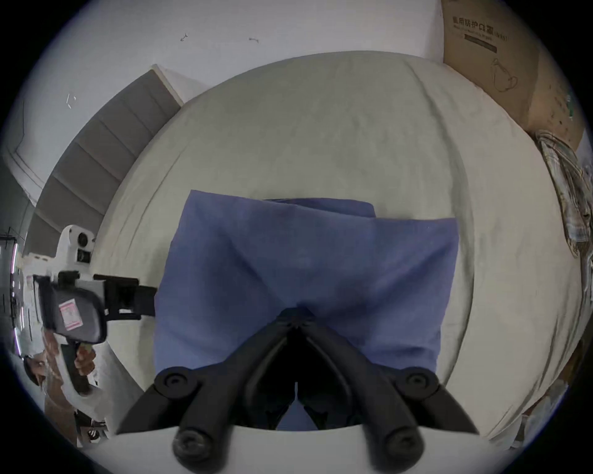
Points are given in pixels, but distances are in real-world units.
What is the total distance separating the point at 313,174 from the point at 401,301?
0.147 meters

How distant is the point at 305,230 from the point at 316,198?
0.034 metres

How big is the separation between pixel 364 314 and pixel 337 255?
0.053m

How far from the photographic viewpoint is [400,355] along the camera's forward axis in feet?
0.335

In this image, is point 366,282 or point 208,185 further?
point 208,185

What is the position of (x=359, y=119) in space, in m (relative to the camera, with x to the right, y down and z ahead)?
(0.089, -0.165, 0.201)

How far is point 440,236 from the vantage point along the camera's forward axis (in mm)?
117

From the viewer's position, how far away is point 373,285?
125 millimetres

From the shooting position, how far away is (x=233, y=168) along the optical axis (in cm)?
21.9

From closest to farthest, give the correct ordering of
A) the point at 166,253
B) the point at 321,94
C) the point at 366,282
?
1. the point at 366,282
2. the point at 166,253
3. the point at 321,94

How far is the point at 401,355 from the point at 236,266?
168mm

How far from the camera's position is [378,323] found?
0.115 m

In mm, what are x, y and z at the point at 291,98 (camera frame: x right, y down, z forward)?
(-10, -277, 279)

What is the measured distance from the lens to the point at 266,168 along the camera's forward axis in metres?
0.200

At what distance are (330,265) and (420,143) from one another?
186 mm

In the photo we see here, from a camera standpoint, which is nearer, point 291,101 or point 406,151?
point 406,151

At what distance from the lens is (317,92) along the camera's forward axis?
26.8 cm

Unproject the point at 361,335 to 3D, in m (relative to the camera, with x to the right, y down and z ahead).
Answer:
(0.050, 0.075, 0.115)

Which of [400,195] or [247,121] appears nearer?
[400,195]

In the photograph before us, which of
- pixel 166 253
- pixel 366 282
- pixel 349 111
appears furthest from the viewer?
pixel 349 111

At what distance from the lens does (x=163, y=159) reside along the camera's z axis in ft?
1.126

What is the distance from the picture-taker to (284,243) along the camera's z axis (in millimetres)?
151

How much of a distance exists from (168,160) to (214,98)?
0.356m
